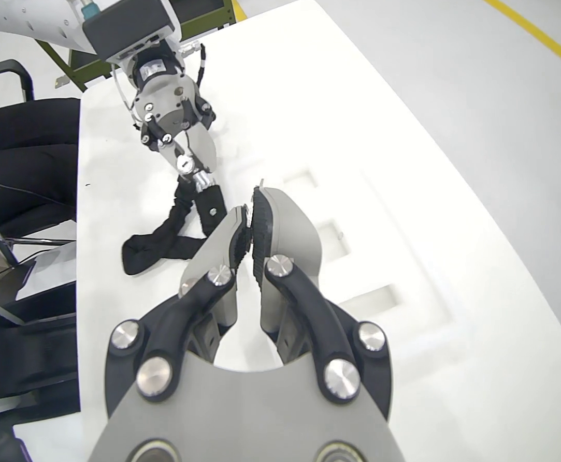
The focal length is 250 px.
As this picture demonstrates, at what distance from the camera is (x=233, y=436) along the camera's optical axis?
2.08 inches

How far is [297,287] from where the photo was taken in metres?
0.08

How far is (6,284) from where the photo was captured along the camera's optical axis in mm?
632

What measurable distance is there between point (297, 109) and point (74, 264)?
703 mm

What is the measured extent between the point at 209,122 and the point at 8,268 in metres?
0.86

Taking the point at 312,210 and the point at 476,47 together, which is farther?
the point at 476,47

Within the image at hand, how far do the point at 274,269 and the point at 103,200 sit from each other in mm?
458

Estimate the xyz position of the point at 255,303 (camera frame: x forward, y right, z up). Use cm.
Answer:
(33.8, -3.7, -9.7)

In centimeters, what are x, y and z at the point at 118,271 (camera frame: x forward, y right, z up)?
(37.0, -25.6, -6.5)

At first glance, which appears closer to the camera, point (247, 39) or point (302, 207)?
point (302, 207)

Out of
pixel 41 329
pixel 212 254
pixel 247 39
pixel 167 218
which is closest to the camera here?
pixel 212 254

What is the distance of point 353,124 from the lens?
0.40m

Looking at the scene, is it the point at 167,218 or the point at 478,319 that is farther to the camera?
the point at 167,218

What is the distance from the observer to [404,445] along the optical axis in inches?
10.90

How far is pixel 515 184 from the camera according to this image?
0.96m

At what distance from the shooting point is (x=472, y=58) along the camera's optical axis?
118.3cm

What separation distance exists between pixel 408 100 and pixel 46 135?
1.39 meters

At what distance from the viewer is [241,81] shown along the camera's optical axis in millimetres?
458

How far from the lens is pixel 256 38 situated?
495 millimetres

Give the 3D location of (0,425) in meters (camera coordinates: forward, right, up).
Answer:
(0.502, -0.666, -0.478)

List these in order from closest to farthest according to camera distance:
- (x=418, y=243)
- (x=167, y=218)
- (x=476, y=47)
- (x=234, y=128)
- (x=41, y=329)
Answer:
(x=418, y=243), (x=167, y=218), (x=234, y=128), (x=41, y=329), (x=476, y=47)

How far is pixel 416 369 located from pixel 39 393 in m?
0.85

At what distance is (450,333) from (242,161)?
0.36 m
